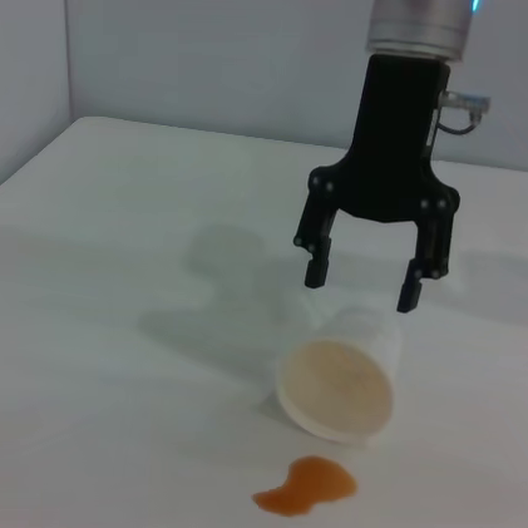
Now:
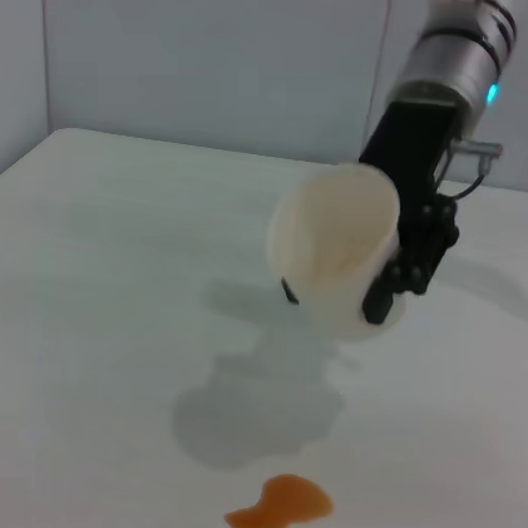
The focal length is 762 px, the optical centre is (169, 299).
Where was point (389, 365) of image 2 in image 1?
[411, 349]
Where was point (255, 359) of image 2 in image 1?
[279, 344]
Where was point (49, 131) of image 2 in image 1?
[71, 120]
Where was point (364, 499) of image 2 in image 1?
[387, 480]
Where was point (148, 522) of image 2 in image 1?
[179, 502]
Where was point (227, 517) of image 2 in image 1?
[254, 497]
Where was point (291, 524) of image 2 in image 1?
[316, 504]
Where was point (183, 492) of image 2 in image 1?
[212, 473]
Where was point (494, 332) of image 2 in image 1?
[515, 316]
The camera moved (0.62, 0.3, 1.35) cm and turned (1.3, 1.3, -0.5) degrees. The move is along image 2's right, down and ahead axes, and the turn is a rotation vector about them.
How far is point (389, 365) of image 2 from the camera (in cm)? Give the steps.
Same point in image 1: (411, 349)
Lens distortion: small
With the camera's turn undone = (411, 349) rotated by (-1.3, -1.3, 0.5) degrees = (392, 368)
Parallax in x = 392 − 389 = 3 px, too small to triangulate
Depth by eye ≈ 55.3 cm
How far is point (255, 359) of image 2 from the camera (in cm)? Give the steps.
Same point in image 1: (279, 344)
Lens distortion: small
With the camera's turn undone = (279, 344) rotated by (-1.3, -1.3, 0.5) degrees = (261, 362)
Parallax in x = 261 − 255 = 6 px, too small to triangulate
Depth by eye ≈ 54.6 cm
